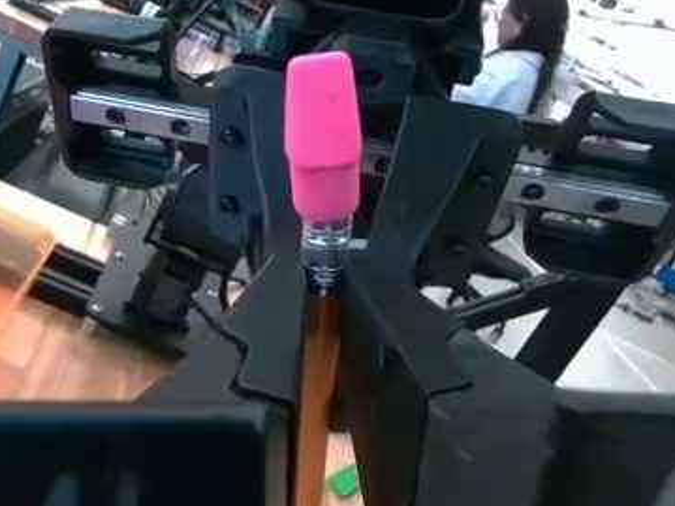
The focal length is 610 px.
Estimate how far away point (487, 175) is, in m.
0.169
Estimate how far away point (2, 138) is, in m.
1.830
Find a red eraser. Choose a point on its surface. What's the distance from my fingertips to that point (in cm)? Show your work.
Where the fingertips would meet: at (325, 283), depth ≈ 11.0 cm
Red eraser: at (322, 87), depth ≈ 9.5 cm
Forward = object depth - fingertip depth = 9.5 - 11.0 = -1.5 cm
Right of the fingertips ≈ -0.2 cm
Down from the fingertips ≈ -3.3 cm
Total distance = sqrt(forward^2 + right^2 + down^2) = sqrt((-1.5)^2 + (-0.2)^2 + (-3.3)^2) = 3.6 cm
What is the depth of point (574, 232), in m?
0.183
